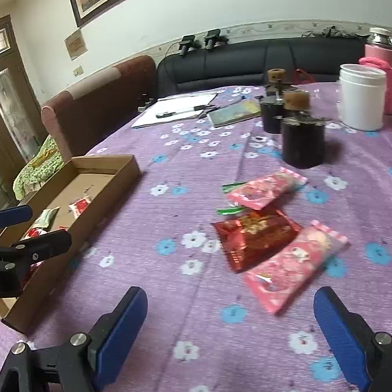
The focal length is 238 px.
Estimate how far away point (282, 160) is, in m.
0.303
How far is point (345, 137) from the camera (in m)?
0.294
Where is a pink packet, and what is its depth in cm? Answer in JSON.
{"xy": [295, 266], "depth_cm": 18.1}
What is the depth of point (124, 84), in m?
1.337
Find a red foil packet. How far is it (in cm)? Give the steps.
Pixel: (255, 235)
Opposite edges: (222, 250), (294, 221)
Size in the image = √((294 − 222)² + (250 − 221)²) = 78 px
True size ≈ 7.3 cm
Distance from the camera = focal length × true size ÷ size in the image = 238 × 7.3 ÷ 78 = 22.3 cm
